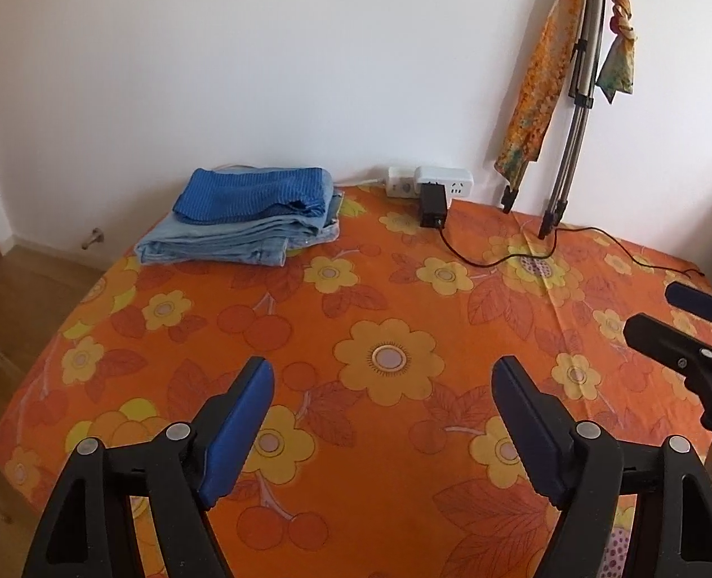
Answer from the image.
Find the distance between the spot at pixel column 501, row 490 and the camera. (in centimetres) 22.8 cm
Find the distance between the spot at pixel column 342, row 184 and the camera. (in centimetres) 60.8 cm
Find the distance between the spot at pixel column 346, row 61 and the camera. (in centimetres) 48.3 cm
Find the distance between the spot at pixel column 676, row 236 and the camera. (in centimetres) 54.7 cm
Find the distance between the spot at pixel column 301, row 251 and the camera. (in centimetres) 45.9 cm
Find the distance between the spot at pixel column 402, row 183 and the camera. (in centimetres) 57.2 cm
